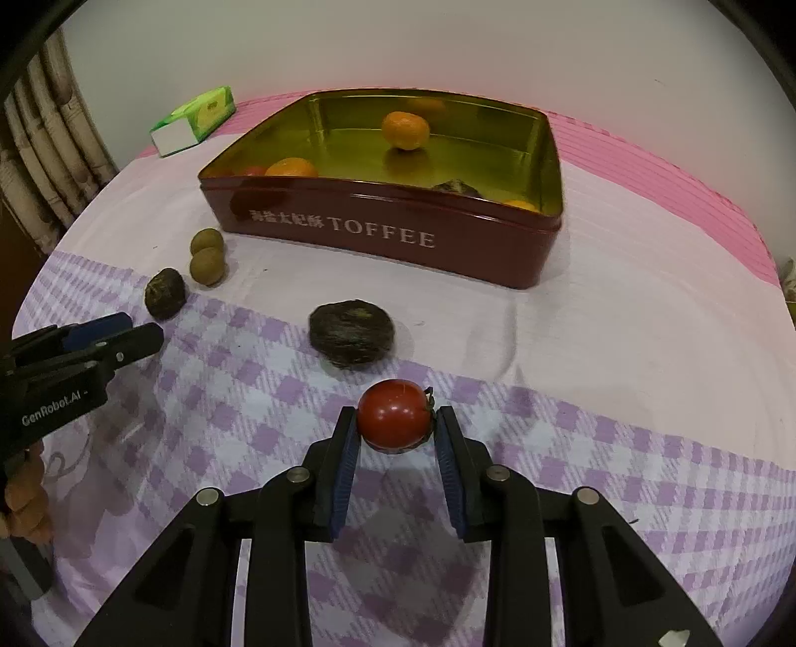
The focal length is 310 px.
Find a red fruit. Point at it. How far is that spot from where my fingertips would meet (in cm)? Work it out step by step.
Where the fingertips would meet: pixel (398, 424), depth ≈ 12.9 cm
Red fruit: pixel (393, 412), depth ≈ 10.8 cm
Forward = object depth − fingertip depth = 10.8 − 12.9 = -2.1 cm
Right of the fingertips ≈ -0.2 cm
Down from the fingertips ≈ -1.0 cm
Straight-line distance = √(forward² + right² + down²) = √((-2.1)² + (-0.2)² + (-1.0)²) = 2.3 cm
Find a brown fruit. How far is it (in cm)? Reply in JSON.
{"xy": [208, 266], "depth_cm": 16.1}
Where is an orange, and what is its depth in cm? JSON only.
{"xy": [407, 131], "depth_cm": 21.2}
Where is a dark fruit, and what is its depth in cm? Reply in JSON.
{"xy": [164, 293], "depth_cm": 15.3}
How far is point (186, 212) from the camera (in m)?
0.223
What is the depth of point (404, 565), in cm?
9.9
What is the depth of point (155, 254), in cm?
19.9
